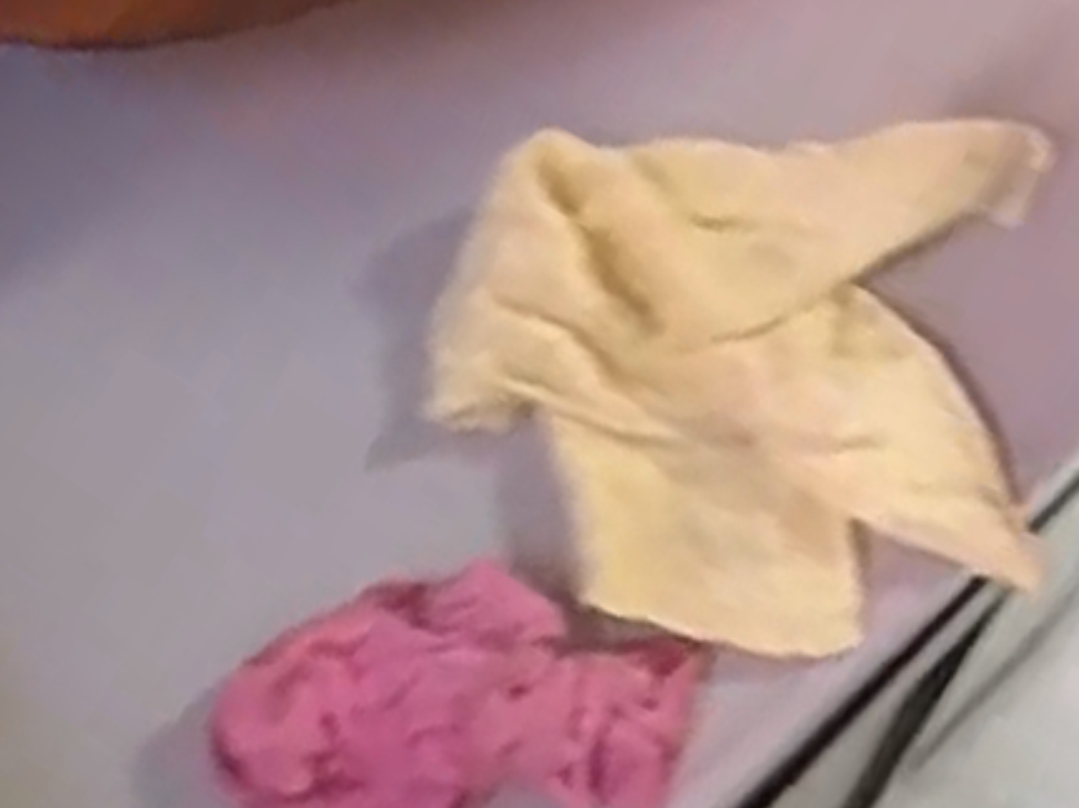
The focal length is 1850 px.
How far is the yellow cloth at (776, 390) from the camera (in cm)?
58.8
